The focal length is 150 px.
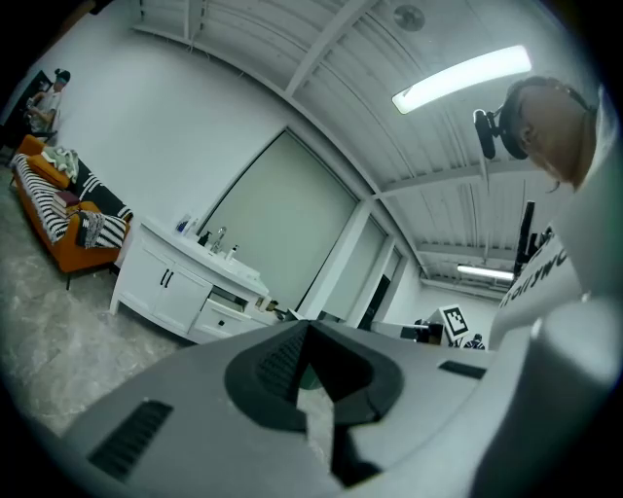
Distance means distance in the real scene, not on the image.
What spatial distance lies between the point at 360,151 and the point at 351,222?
1.061 metres

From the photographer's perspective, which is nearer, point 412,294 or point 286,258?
point 286,258

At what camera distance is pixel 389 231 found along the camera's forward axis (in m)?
2.637

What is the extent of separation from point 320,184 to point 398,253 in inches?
97.45

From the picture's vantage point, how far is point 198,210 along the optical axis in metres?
1.154

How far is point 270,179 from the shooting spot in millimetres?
1644

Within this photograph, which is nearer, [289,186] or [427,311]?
[289,186]

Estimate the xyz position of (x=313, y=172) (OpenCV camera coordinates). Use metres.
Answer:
(0.060, -1.081, 1.921)

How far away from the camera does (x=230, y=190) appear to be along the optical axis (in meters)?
1.443

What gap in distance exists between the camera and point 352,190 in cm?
219.8

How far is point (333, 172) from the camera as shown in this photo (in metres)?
2.031

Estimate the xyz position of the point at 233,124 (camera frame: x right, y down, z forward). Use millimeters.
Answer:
(-828, -1365, 1195)

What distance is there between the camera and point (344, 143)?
66.38 inches

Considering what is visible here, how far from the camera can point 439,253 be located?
2406 mm

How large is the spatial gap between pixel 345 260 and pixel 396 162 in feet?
5.127

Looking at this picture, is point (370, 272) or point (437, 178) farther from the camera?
point (370, 272)

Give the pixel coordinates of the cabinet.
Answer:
(171,283)

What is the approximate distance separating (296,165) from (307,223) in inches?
31.00
